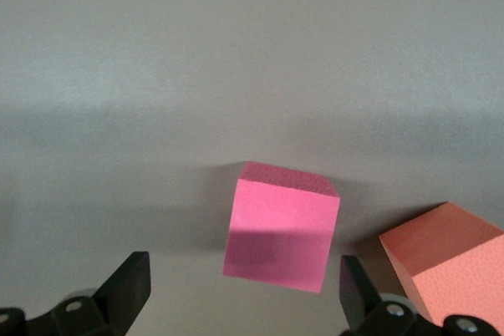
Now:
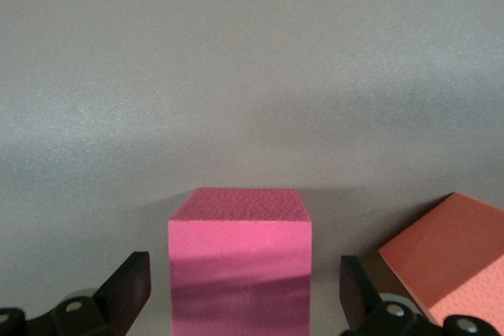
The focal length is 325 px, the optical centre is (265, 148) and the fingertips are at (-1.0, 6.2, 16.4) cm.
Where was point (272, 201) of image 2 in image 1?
[308, 180]
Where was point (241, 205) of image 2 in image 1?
[285, 178]
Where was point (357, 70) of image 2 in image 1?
[390, 91]
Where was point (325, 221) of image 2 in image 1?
[342, 205]
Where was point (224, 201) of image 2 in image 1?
[272, 173]
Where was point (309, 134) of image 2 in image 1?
[342, 135]
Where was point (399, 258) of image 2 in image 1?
[395, 243]
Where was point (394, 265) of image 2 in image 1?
[391, 247]
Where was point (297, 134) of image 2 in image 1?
[333, 133]
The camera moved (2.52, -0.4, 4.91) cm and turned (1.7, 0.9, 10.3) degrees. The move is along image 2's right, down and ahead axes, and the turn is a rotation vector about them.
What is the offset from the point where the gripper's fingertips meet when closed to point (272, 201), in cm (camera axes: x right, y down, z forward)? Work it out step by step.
Same point in image 1: (308, 180)
Lens distortion: small
With the camera's turn undone = (308, 180) rotated by (-1.7, -0.9, -10.3) degrees = (309, 182)
Disparity in x = 309 − 272 = 37 px
Pixels from centre = 309 − 265 = 44 px
Depth = (focal length × move right − pixels from centre × move ahead) / disparity = (325 × 2.52 − 44 × 4.91) / 37 = (819 − 216.04) / 37 = 602.96 / 37 = 16.3 cm
Right of the camera = (x − centre x) × depth / focal length = (272 − 265) × 16.3 / 325 = 0.4 cm
Down from the camera = (y − centre y) × depth / focal length = (201 − 148) × 16.3 / 325 = 2.7 cm
From the fingertips = (right, down, depth) − fingertips = (0.4, 2.7, 16.3) − (-1.0, 6.2, 16.4) = (1.4, -3.5, -0.1) cm
Would the fingertips close on that exact spot? no
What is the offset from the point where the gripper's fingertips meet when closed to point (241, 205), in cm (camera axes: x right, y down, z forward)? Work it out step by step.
Same point in image 1: (285, 178)
Lens distortion: small
With the camera's turn undone = (285, 178) rotated by (-1.7, -0.9, -10.3) degrees = (286, 184)
Disparity in x = 286 − 241 = 45 px
Pixels from centre = 286 − 265 = 21 px
Depth = (focal length × move right − pixels from centre × move ahead) / disparity = (325 × 2.52 − 21 × 4.91) / 45 = (819 − 103.11) / 45 = 715.89 / 45 = 15.9 cm
Right of the camera = (x − centre x) × depth / focal length = (241 − 265) × 15.9 / 325 = -1.2 cm
Down from the camera = (y − centre y) × depth / focal length = (205 − 148) × 15.9 / 325 = 2.8 cm
From the fingertips = (right, down, depth) − fingertips = (-1.2, 2.8, 15.9) − (-1.0, 6.2, 16.4) = (-0.2, -3.4, -0.5) cm
Would the fingertips close on that exact spot? no
